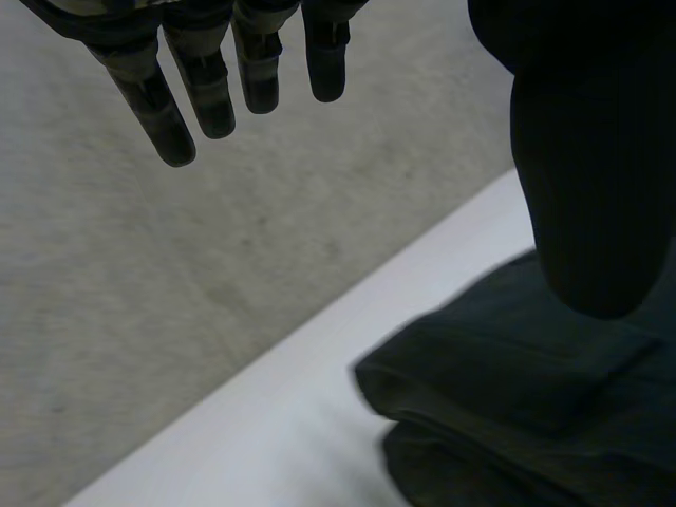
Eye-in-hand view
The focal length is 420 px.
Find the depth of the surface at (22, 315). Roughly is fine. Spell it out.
Four hundred eighty-seven millimetres
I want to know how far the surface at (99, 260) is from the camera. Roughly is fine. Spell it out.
Five hundred twenty-four millimetres
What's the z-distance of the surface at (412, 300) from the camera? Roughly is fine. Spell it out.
Four hundred eighty-seven millimetres
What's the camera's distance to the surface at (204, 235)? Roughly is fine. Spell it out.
Five hundred eighty-two millimetres
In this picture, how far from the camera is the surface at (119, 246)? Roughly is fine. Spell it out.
Five hundred thirty-five millimetres
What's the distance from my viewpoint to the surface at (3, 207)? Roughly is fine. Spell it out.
Four hundred eighty-three millimetres
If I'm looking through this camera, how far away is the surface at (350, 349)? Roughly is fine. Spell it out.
Four hundred fifty-seven millimetres
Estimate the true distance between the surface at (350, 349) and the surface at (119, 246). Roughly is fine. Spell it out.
Three hundred twenty-eight millimetres
